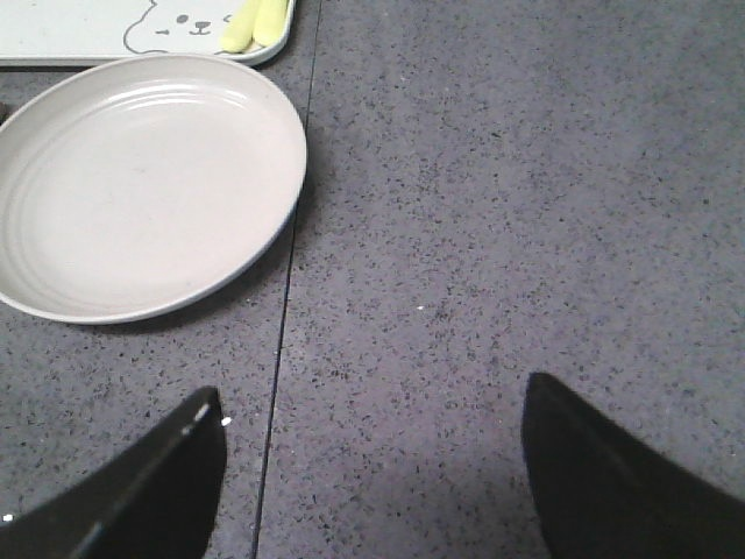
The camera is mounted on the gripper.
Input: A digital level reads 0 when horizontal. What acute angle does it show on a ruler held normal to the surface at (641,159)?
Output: 90 deg
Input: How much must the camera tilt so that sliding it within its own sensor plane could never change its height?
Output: 33 deg
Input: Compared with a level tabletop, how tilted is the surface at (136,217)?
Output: 0 deg
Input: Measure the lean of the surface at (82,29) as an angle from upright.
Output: 90 deg
